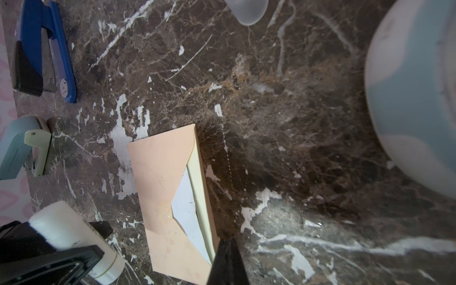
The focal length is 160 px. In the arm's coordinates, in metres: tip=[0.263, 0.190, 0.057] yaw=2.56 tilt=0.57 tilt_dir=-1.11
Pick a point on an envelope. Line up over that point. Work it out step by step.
Envelope: at (165, 156)
Going straight down, the gripper lands at: (252, 196)
Gap right in the picture ≈ -0.099 m
Gap up in the picture ≈ 0.020 m
Picture right, in the arm's axes = (cos(yaw), sin(yaw)) = (cos(2.56), sin(2.56)) = (-0.836, 0.549)
Picture up, in the arm's axes = (-sin(yaw), cos(yaw)) = (-0.549, -0.836)
Move = gap right × picture right + gap up × picture up = -0.099 × (-0.836, 0.549) + 0.020 × (-0.549, -0.836) = (0.072, -0.071) m
Goal = tip + move = (0.263, 0.190) + (0.072, -0.071) = (0.335, 0.119) m
Distance to move = √(0.072² + (-0.071)²) = 0.101 m
Lined up before the move (within 0.02 m)? 0.101 ≥ 0.02, so no
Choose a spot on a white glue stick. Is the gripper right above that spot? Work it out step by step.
White glue stick: at (57, 223)
Going straight down, the gripper lands at: (252, 196)
Gap right in the picture ≈ -0.136 m
Gap up in the picture ≈ -0.017 m
Picture right, in the arm's axes = (cos(yaw), sin(yaw)) = (cos(2.56), sin(2.56)) = (-0.836, 0.549)
Picture up, in the arm's axes = (-sin(yaw), cos(yaw)) = (-0.549, -0.836)
Move = gap right × picture right + gap up × picture up = -0.136 × (-0.836, 0.549) + (-0.017) × (-0.549, -0.836) = (0.123, -0.060) m
Goal = tip + move = (0.263, 0.190) + (0.123, -0.060) = (0.386, 0.130) m
Distance to move = √(0.123² + (-0.060)²) = 0.137 m
Lined up (within 0.02 m)? 0.137 ≥ 0.02, so no
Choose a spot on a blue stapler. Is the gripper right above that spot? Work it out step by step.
Blue stapler: at (38, 15)
Going straight down, the gripper lands at: (252, 196)
Gap right in the picture ≈ -0.337 m
Gap up in the picture ≈ 0.200 m
Picture right, in the arm's axes = (cos(yaw), sin(yaw)) = (cos(2.56), sin(2.56)) = (-0.836, 0.549)
Picture up, in the arm's axes = (-sin(yaw), cos(yaw)) = (-0.549, -0.836)
Move = gap right × picture right + gap up × picture up = -0.337 × (-0.836, 0.549) + 0.200 × (-0.549, -0.836) = (0.172, -0.352) m
Goal = tip + move = (0.263, 0.190) + (0.172, -0.352) = (0.435, -0.162) m
Distance to move = √(0.172² + (-0.352)²) = 0.392 m
Lined up (within 0.02 m)? 0.392 ≥ 0.02, so no
